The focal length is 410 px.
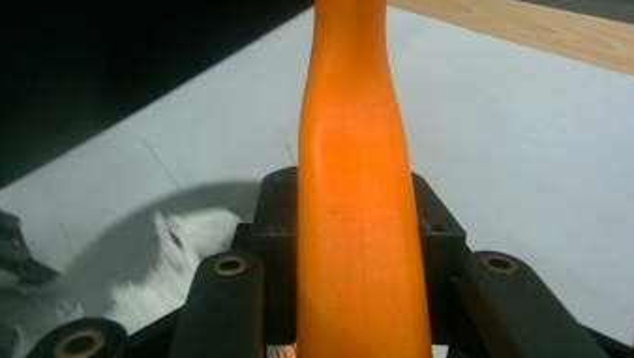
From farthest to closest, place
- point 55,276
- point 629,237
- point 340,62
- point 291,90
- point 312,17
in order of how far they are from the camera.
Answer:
point 312,17 → point 291,90 → point 55,276 → point 629,237 → point 340,62

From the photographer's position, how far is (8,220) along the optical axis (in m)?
0.250

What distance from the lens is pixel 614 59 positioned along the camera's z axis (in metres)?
0.343

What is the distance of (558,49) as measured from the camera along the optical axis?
0.368 meters

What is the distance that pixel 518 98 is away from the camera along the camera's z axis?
0.309 metres

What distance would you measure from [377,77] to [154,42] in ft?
1.280

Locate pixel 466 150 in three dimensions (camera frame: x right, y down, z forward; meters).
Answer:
(0.103, -0.020, 0.286)

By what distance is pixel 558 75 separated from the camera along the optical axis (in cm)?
31.7

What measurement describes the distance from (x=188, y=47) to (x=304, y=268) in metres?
0.421

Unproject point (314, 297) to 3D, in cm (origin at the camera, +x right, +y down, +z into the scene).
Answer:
(-0.1, 2.1, 7.2)

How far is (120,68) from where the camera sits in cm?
41.0

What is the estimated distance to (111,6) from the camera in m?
0.377

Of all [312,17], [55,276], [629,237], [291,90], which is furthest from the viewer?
[312,17]

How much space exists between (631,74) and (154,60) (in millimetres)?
433

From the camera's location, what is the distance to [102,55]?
39.4 centimetres

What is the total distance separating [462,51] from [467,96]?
0.207ft

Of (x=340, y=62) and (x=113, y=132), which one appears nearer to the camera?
(x=340, y=62)

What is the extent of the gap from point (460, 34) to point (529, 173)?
17.5 cm

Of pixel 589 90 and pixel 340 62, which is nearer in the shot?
pixel 340 62

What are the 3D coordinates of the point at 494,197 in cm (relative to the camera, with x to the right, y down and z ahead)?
(11.0, 1.2, 25.6)

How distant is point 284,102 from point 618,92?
255 millimetres

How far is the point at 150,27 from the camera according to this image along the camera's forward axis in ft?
1.337

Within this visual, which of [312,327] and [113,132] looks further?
[113,132]
